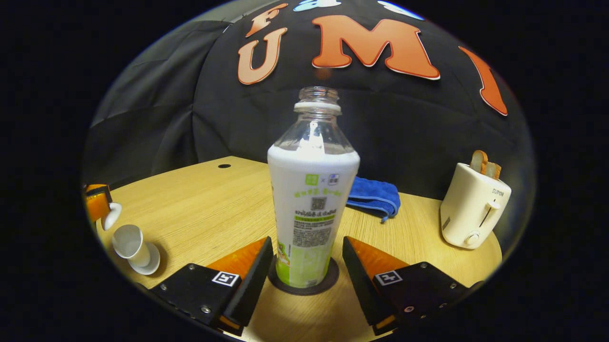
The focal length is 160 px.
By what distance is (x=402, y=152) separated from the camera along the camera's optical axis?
1.088 ft

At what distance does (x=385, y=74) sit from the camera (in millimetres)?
260

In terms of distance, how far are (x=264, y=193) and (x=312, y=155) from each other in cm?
33.7

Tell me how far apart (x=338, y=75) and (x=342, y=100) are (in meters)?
0.085

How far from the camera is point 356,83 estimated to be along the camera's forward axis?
0.313 meters

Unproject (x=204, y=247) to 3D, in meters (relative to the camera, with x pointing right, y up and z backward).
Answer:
(-0.176, -0.143, -0.191)

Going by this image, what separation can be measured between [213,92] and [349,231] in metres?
0.842

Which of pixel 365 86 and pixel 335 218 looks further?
pixel 365 86

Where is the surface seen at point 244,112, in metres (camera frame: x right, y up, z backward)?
(-0.243, 0.282, -0.525)

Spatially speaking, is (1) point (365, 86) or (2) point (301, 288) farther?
(1) point (365, 86)

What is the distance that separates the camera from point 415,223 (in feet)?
0.851

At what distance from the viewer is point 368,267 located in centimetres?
8.5

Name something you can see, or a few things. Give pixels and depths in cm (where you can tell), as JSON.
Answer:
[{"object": "folded blue towel", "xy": [376, 197], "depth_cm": 30.2}, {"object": "white teacup", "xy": [131, 240]}, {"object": "cream toaster", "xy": [473, 206]}, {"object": "water bottle", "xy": [311, 209]}, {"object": "lid", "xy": [112, 214]}, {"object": "dark round coaster", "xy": [328, 280]}]

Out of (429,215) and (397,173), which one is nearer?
(429,215)

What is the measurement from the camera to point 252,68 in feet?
1.427

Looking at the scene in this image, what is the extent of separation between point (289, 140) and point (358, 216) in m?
0.279

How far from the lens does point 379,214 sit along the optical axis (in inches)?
11.81

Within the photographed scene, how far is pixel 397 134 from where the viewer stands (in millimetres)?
318
